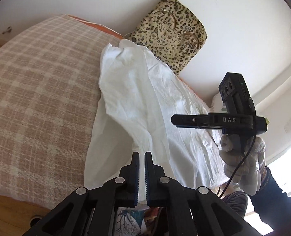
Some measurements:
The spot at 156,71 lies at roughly 17.3 in from the camera.
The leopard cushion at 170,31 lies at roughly 20.9 in from the camera.
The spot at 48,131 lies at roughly 4.9 in from the camera.
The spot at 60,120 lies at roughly 5.7 in from the camera.
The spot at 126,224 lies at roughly 13.7 in from the camera.
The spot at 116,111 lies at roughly 7.5 in from the camera.
